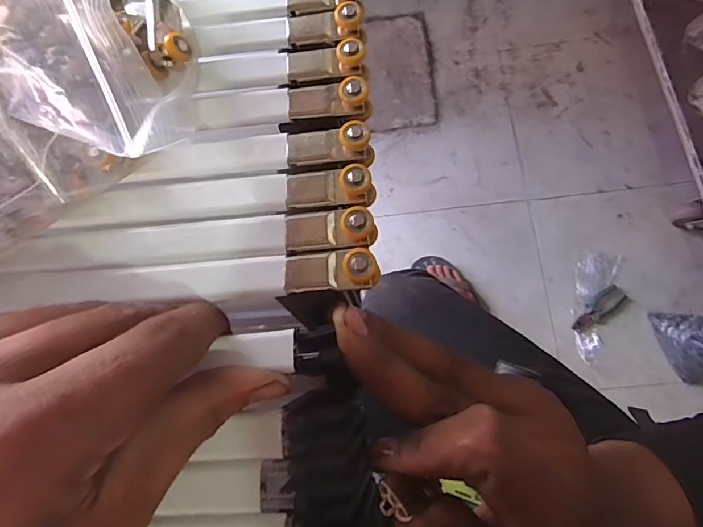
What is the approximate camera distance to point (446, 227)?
1259 mm

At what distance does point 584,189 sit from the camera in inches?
47.45

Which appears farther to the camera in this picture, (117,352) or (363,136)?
(363,136)

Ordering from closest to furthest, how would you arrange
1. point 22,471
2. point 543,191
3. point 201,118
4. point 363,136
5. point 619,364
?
point 22,471 < point 363,136 < point 201,118 < point 619,364 < point 543,191

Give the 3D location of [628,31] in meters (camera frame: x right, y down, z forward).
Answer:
(0.835, -0.699, 1.264)

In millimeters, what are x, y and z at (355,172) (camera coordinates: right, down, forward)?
(2, -36, 177)

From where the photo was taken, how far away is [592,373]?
1089mm

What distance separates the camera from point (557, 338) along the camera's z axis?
112.8 centimetres

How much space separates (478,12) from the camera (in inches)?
53.36

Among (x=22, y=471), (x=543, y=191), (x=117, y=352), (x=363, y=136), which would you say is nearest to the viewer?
(x=22, y=471)

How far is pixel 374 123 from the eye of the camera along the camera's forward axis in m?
1.360

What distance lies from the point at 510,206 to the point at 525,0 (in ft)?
2.217

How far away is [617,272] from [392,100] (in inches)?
31.25

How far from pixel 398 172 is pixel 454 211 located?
21.2cm

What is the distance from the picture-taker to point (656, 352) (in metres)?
1.086

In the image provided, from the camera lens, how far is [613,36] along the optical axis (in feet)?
4.220

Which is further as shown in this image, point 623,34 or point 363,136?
point 623,34

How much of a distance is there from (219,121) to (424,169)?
115.8cm

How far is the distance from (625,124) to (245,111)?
1.376 meters

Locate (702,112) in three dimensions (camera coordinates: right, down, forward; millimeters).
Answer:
(826, -356, 993)

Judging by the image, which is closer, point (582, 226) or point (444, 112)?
point (582, 226)

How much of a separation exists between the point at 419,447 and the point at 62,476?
0.358 ft

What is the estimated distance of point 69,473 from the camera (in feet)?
0.386
